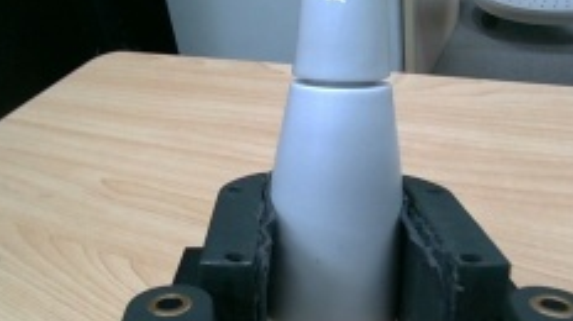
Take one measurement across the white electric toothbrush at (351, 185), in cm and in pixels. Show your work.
True size ≈ 2.2 cm
Edges: (273, 183), (401, 187)
Size in the image = √((401 - 273)² + (187 - 183)²) = 128 px
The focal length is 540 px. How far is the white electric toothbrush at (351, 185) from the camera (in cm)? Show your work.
Distance from the camera = focal length × true size / size in the image = 540 × 2.2 / 128 = 9.3 cm
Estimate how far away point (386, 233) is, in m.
0.091
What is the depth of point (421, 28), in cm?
137.9
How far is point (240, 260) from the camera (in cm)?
7.4
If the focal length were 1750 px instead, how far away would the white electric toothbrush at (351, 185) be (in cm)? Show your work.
Distance from the camera = focal length × true size / size in the image = 1750 × 2.2 / 128 = 30.1 cm
